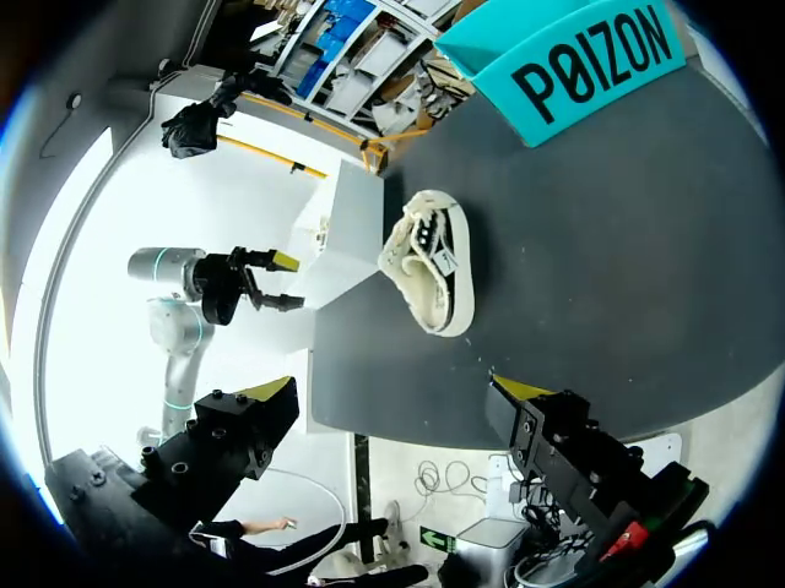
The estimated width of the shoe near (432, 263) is 14 centimeters.
